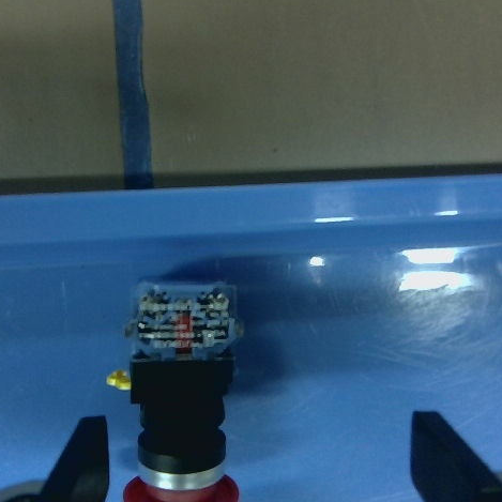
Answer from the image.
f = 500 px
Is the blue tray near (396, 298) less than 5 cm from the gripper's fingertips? no
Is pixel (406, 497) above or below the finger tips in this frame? below
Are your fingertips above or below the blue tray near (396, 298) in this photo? below
